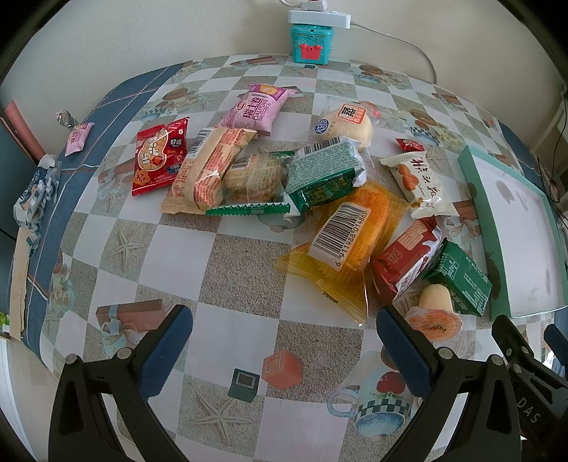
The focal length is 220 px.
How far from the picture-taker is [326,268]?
14.1 cm

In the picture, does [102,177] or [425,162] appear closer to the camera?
[425,162]

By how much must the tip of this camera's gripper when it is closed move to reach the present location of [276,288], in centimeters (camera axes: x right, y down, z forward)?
(-0.5, -0.1, 3.6)

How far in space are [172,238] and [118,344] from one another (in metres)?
0.12

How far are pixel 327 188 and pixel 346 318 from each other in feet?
0.33

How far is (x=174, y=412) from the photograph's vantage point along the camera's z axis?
0.12 meters

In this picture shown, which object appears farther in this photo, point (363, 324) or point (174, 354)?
point (363, 324)

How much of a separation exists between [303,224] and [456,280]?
0.14m

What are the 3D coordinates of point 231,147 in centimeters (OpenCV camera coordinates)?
(-4.7, -8.8, 18.0)

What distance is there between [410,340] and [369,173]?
0.18m

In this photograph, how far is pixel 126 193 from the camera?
0.21m

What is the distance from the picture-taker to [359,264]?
0.14 m

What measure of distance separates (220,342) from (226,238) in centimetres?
8.6

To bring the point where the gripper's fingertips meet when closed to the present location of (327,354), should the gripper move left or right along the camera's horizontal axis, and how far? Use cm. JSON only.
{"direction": "right", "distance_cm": 3.4}

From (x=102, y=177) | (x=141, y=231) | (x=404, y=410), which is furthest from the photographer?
(x=102, y=177)

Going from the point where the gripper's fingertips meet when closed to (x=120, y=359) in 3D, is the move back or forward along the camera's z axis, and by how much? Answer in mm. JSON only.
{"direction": "back", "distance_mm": 75}

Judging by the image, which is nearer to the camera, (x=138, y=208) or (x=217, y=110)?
(x=138, y=208)

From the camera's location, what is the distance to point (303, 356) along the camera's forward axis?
146 millimetres

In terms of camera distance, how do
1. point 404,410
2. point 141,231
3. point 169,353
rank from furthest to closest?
point 141,231, point 404,410, point 169,353

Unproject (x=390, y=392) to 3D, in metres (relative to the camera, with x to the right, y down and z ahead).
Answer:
(0.086, 0.119, 0.130)

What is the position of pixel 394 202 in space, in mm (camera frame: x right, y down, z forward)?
(92, -34, 161)

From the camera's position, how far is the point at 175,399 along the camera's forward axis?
0.13 m

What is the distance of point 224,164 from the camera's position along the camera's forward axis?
0.18m

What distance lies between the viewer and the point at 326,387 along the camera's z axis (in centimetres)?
13.6

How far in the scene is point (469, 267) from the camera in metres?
0.14

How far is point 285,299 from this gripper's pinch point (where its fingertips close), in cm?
3.3

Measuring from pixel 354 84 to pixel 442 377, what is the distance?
0.40 m
